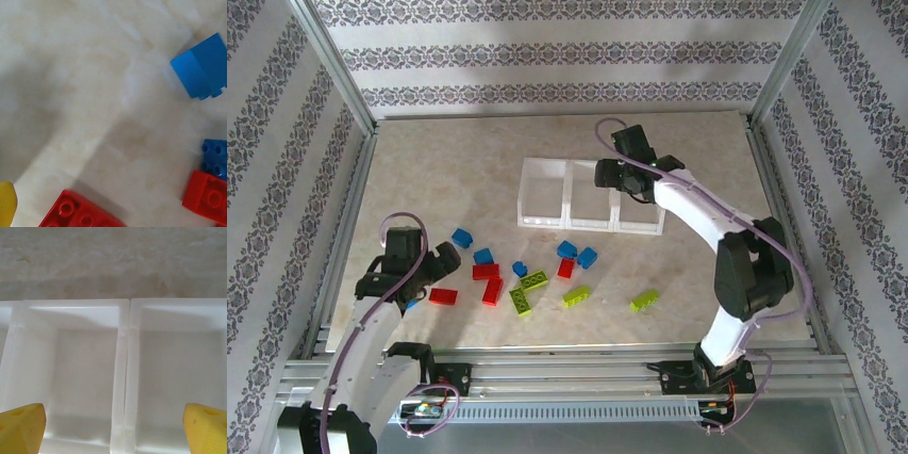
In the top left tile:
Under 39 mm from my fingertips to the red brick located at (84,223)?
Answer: no
